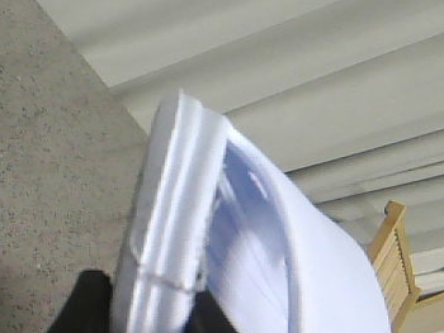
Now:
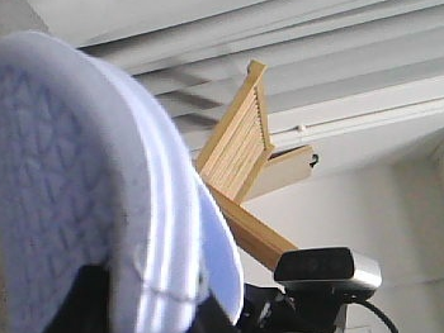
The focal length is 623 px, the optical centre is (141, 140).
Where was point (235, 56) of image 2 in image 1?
[369, 195]
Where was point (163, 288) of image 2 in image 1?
moved
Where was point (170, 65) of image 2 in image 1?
hidden
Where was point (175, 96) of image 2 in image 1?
hidden
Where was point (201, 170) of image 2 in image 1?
hidden
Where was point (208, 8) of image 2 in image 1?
[339, 150]
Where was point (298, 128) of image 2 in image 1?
out of view
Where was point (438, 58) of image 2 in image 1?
out of view
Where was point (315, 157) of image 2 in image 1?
out of view
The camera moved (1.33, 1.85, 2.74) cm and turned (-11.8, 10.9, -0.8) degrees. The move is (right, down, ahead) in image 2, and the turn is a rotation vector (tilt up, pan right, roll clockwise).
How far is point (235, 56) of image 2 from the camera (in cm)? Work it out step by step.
In image 1: (369, 195)
Lens distortion: small
Corrected for the turn = (369, 195) rotated by (11.8, -10.9, 0.8) degrees = (242, 69)
Parallax in y = 69 - 56 = 13 px
Pixels from centre = 69 - 140 = -71 px
Depth = (focal length · move down - pixels from centre · move ahead) / parallax = (623 · 1.85 - (-71) · 2.74) / 13 = (1152.55 - (-194.54)) / 13 = 1347.09 / 13 = 103.6 cm
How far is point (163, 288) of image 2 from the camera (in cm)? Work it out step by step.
In image 1: it moved, so can't triangulate
Estimated depth ≈ 9.3 cm
